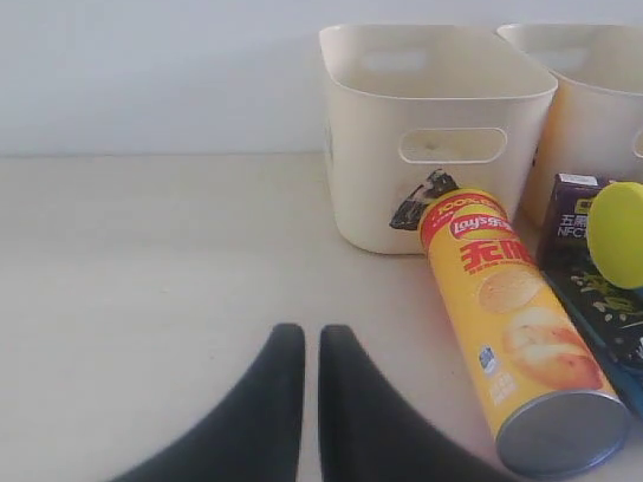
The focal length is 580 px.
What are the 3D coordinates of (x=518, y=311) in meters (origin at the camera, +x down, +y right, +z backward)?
(0.040, 0.113, -0.338)

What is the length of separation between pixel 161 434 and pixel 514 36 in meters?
0.530

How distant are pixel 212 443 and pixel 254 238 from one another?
450 mm

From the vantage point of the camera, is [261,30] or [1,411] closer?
[1,411]

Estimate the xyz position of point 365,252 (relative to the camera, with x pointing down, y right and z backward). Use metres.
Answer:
(0.010, 0.039, -0.504)

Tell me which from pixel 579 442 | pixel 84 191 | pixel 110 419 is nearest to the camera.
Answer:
pixel 579 442

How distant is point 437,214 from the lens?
0.450 meters

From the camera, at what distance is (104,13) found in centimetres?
58.2

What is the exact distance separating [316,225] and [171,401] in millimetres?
230

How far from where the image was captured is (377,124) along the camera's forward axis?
424mm

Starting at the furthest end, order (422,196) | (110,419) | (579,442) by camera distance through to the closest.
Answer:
(422,196)
(110,419)
(579,442)

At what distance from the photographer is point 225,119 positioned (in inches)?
25.92

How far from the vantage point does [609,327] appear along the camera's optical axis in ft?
1.206

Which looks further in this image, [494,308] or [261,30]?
[261,30]

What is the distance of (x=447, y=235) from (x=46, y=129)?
466mm

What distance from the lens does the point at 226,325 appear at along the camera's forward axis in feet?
1.387

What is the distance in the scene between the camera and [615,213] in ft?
1.212

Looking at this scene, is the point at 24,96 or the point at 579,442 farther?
the point at 24,96

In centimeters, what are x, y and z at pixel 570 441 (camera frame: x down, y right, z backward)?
(10.1, 12.5, -29.9)

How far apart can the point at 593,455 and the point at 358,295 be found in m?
0.197

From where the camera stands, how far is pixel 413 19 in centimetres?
62.3

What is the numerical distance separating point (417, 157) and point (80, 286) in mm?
293

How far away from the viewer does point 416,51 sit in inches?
24.94
